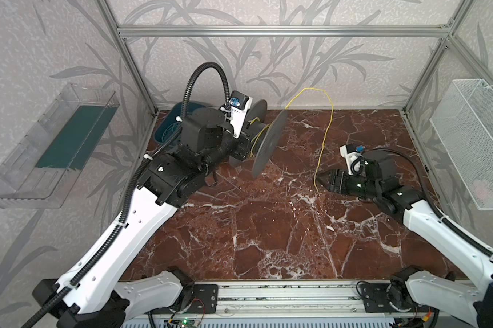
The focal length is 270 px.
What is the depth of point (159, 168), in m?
0.442
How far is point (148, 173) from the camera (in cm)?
43.9
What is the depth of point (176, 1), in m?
0.901
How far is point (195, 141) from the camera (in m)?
0.440
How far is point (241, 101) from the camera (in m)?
0.528
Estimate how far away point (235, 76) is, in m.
1.144
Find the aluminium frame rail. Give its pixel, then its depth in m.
(124, 32), 0.959 m
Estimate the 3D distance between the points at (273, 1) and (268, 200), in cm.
69.1
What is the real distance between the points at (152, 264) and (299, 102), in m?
0.861
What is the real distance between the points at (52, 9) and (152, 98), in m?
0.543
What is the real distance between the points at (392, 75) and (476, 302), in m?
0.890
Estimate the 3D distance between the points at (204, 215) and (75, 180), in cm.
40.8
